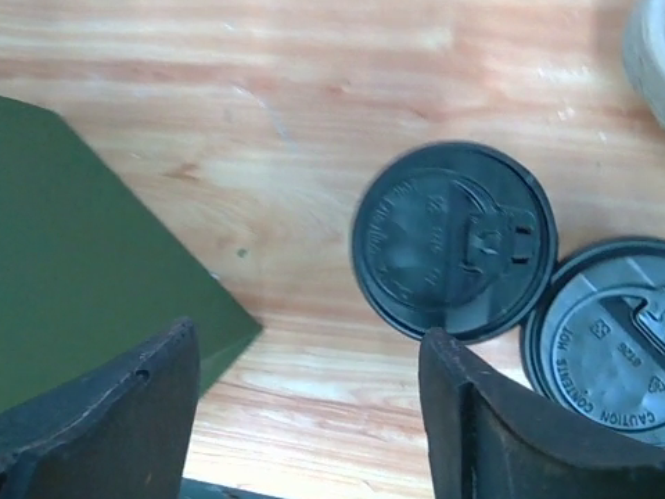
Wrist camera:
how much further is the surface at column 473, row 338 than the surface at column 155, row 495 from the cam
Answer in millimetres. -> 137 mm
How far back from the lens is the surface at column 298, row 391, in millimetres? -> 377 mm
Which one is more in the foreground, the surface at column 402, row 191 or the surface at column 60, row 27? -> the surface at column 402, row 191
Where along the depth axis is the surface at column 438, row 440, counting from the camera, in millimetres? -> 113 mm
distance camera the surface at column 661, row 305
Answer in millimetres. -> 236 mm
